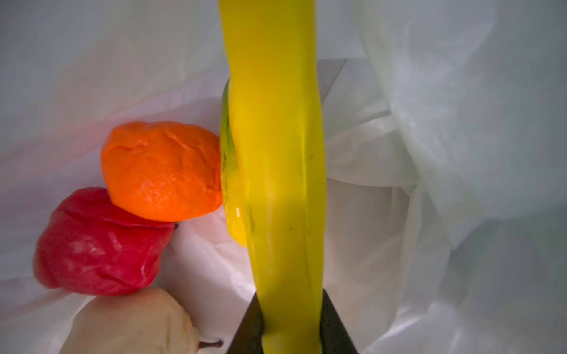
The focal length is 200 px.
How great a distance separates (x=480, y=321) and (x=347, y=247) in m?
0.087

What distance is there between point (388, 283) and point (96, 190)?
0.662 ft

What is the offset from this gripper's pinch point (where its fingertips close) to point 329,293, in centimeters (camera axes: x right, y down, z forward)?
(3.1, 2.4, 5.1)

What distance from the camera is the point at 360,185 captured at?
0.139 m

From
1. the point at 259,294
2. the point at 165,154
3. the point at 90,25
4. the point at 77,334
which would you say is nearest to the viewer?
the point at 259,294

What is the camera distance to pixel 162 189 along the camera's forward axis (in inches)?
4.21

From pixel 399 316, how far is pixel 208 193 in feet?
0.476

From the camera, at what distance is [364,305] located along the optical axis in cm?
13.9

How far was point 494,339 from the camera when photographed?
120 mm

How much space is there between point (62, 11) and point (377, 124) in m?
0.341

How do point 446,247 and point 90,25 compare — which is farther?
point 90,25

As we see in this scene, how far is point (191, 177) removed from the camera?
110mm

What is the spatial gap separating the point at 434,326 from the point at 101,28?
37.3 centimetres

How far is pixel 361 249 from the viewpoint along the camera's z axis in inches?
5.48

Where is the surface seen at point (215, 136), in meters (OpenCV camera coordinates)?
(-0.045, -0.028, 0.124)

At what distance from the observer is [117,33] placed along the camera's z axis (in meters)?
0.196

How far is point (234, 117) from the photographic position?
0.060 m

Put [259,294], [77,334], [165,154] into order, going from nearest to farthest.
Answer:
[259,294]
[165,154]
[77,334]

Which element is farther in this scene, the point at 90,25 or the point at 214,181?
the point at 90,25

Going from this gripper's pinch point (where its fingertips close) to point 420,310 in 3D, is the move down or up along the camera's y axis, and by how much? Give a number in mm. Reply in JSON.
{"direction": "down", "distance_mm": 27}

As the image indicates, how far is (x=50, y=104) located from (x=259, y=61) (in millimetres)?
311

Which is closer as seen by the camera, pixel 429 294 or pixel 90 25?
pixel 429 294

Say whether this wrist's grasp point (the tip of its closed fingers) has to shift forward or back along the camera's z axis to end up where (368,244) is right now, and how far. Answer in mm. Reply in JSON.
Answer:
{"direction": "forward", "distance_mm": 44}

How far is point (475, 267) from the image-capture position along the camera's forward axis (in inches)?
4.80

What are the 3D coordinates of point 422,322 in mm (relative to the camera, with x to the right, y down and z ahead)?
(88, 85, 130)

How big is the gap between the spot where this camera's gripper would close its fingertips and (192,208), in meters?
0.070

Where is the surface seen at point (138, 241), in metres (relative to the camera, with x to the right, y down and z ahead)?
(-0.098, 0.035, 0.130)
